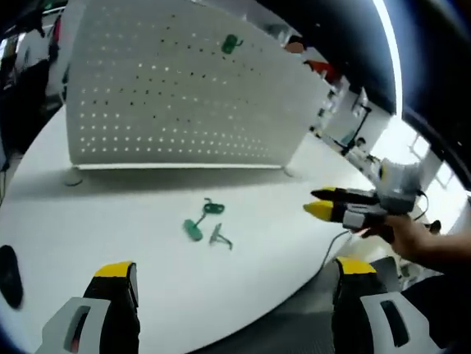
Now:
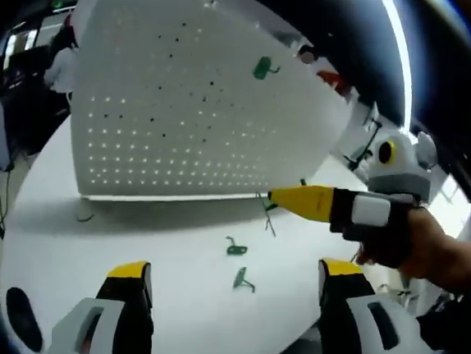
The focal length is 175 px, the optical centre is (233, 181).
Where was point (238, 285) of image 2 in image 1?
[214, 240]
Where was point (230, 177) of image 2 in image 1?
[208, 145]
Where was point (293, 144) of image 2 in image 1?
[269, 115]
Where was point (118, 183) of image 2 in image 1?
[105, 151]
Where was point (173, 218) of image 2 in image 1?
[155, 181]
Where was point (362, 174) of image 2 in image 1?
[354, 160]
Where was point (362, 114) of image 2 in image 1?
[351, 100]
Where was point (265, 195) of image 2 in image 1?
[246, 166]
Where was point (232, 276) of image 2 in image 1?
[209, 232]
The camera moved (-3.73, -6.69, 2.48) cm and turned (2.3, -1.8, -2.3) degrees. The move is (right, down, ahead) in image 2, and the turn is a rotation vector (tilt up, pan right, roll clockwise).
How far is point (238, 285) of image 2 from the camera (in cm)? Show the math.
Match in image 1: (214, 240)
Lens distortion: too large to triangulate
Estimated depth ≈ 27.3 cm
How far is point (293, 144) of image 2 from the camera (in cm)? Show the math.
Match in image 1: (269, 115)
Lens distortion: too large to triangulate
Estimated depth ≈ 44.1 cm
